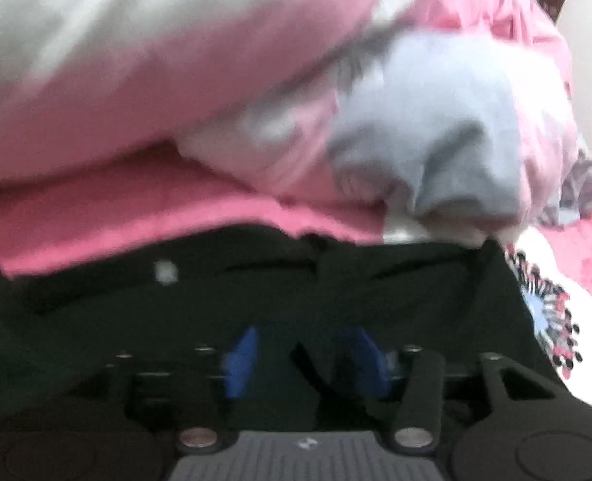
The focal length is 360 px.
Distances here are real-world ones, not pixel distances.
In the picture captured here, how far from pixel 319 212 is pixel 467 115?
0.417 feet

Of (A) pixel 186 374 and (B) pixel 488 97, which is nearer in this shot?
(A) pixel 186 374

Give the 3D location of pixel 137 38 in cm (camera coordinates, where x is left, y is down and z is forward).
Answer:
(7.0, -8.8, 13.0)

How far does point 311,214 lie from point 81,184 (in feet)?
0.58

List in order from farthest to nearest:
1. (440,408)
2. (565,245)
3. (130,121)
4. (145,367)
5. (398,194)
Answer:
1. (565,245)
2. (398,194)
3. (130,121)
4. (145,367)
5. (440,408)

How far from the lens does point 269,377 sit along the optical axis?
14.3 centimetres

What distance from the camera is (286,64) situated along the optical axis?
179 mm

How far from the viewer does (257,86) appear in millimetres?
189

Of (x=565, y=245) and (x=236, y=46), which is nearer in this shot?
(x=236, y=46)

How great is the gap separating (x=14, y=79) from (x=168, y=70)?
7.8cm

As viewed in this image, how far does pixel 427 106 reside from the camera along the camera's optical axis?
0.22m

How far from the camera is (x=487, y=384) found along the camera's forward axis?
0.07 m

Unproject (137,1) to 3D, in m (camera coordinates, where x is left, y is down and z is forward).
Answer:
(0.068, -0.101, 0.119)

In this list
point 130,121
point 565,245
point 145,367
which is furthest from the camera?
point 565,245

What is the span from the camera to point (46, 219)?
0.692 feet

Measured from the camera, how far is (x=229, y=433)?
0.06 meters

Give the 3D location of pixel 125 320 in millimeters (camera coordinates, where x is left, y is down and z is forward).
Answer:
(71, 33, 138)

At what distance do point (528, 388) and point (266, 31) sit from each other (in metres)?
0.18

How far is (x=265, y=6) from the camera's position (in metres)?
0.14

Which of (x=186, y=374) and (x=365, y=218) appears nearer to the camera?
(x=186, y=374)

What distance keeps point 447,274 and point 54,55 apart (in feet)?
0.78

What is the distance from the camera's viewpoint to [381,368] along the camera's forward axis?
0.10 metres

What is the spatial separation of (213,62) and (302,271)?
0.11m
